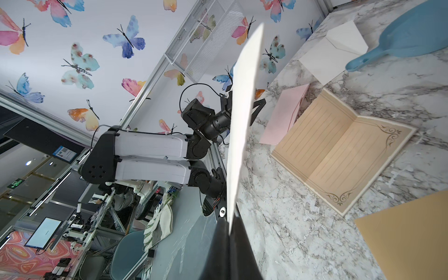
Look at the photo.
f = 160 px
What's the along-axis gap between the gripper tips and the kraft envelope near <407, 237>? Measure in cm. About 7.6 centimetres.
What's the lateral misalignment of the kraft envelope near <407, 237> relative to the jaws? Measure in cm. 25.1 centimetres right.
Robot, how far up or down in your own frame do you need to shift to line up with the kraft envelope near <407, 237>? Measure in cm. 12.3 centimetres down.
